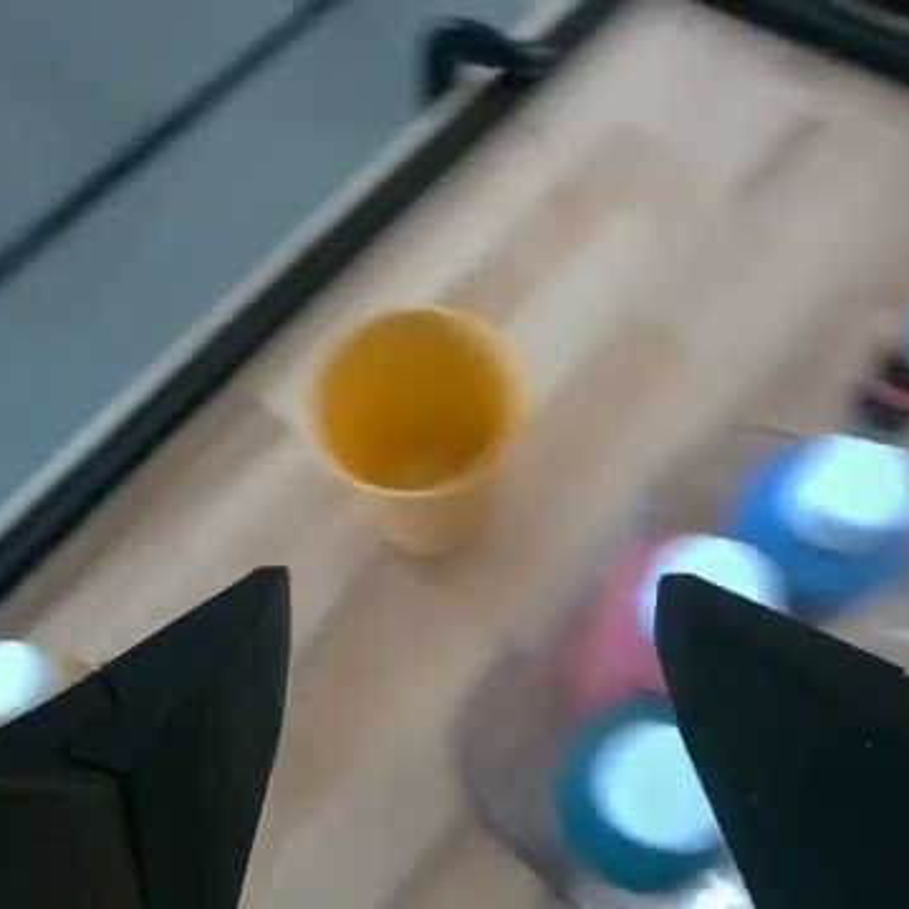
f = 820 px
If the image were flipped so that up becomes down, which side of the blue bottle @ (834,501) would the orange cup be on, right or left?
left
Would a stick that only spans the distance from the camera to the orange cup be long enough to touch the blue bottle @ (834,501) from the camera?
yes
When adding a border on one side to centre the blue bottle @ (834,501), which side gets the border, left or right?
right
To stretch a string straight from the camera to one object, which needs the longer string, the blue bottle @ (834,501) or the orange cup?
the orange cup
